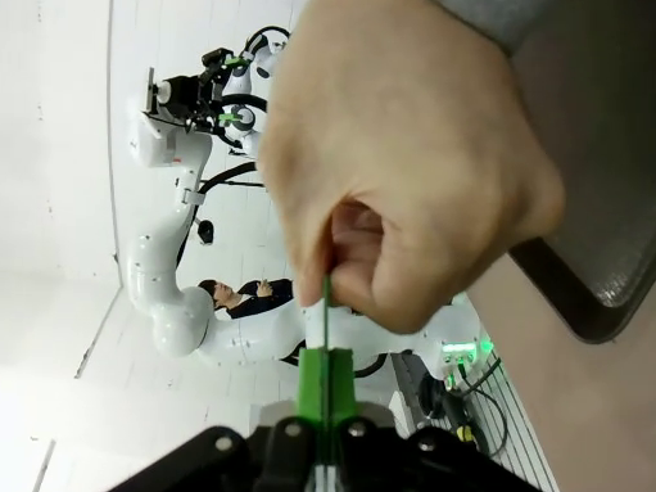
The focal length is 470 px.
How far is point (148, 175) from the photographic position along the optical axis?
309.9 centimetres

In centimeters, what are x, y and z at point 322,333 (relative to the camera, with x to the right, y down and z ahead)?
(-1.0, 17.4, 91.1)

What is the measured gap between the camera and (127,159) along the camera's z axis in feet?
9.928

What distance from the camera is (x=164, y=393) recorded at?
2.804 metres

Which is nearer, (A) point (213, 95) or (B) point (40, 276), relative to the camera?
(A) point (213, 95)

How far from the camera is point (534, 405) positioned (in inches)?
21.61

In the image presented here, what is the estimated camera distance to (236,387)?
295.5cm

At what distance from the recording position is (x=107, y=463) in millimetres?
2308

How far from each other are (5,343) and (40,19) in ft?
7.738

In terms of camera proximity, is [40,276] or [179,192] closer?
[179,192]

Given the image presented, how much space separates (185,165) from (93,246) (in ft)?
9.622

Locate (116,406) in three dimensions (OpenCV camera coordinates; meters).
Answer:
(-1.365, 1.038, 2.648)

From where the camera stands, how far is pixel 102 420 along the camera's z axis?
253.7 centimetres

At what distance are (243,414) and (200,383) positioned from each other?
37.5cm

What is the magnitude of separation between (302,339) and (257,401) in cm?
209.5

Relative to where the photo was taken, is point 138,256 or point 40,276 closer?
point 138,256

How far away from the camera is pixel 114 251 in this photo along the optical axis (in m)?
3.409
